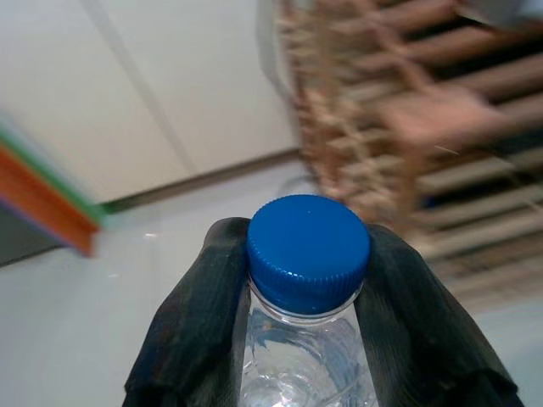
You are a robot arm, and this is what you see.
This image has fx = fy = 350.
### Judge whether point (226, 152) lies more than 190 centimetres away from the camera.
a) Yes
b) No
b

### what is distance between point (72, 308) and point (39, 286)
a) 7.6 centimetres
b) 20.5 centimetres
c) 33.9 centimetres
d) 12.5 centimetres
d

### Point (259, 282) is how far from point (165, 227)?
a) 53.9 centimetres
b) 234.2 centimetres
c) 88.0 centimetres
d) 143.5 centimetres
c

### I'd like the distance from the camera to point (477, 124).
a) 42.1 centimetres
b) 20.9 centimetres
b

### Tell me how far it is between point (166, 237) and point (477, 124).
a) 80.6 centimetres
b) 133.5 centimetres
a

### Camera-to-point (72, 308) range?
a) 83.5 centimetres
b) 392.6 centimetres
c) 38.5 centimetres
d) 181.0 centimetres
a

